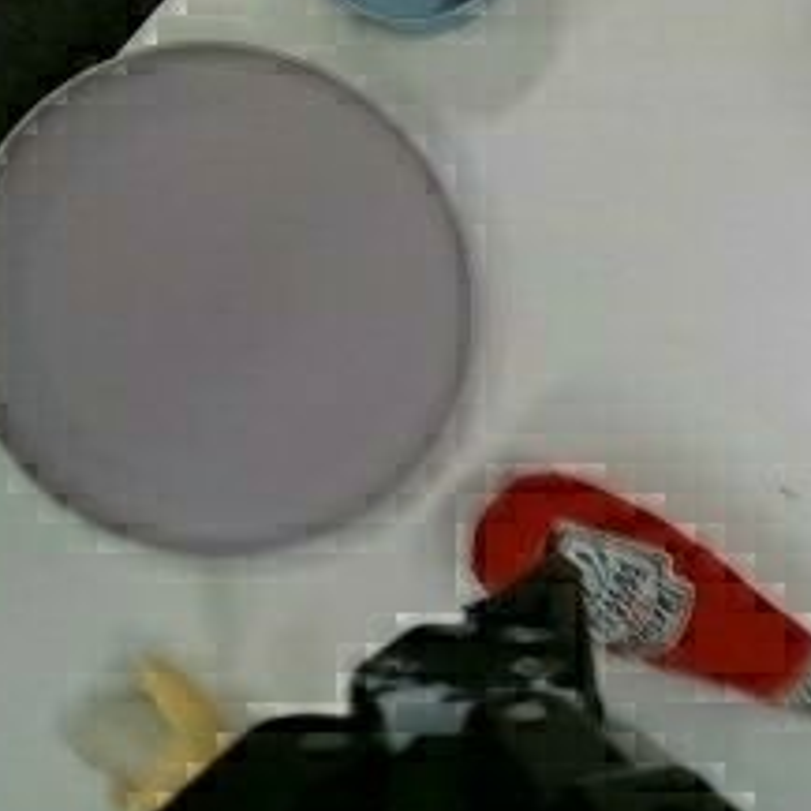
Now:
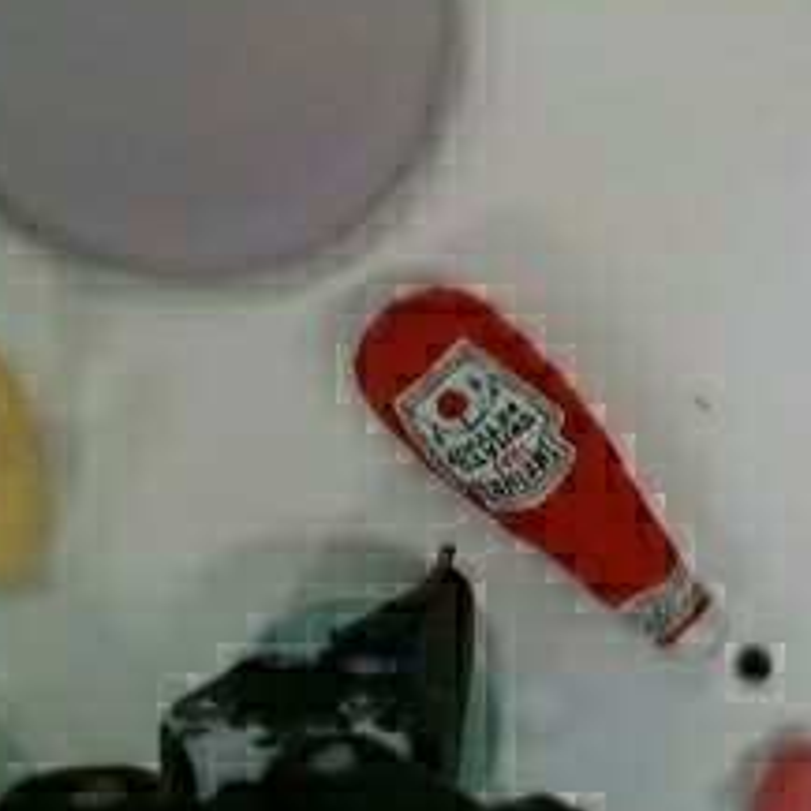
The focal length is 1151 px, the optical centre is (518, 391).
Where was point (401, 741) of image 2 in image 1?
on the gripper
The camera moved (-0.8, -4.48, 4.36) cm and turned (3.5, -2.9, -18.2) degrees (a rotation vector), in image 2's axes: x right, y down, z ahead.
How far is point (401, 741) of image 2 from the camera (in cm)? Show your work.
In image 1: it moves with the camera, so can't triangulate
Estimated depth ≈ 10.8 cm
